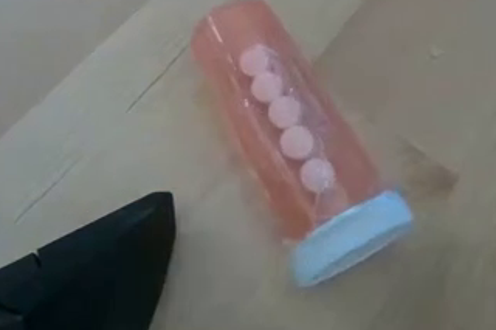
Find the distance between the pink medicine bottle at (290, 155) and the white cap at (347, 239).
1.0 in
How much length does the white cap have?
1.1 in
